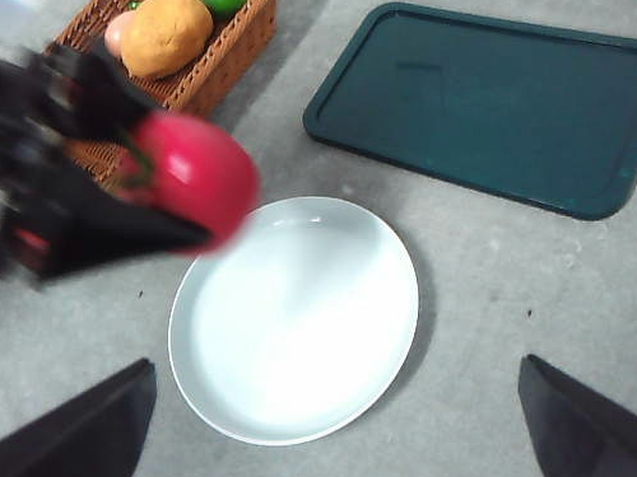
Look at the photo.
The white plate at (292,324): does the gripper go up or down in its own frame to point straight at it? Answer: down
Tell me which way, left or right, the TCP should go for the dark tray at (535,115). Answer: right
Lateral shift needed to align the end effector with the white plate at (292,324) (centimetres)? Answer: 3.3 to the left
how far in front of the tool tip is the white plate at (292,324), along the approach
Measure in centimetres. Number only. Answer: 25.8
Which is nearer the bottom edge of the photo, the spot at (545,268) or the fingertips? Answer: the fingertips
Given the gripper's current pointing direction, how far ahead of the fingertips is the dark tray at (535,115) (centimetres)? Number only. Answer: 34.2
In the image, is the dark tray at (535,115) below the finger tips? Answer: no
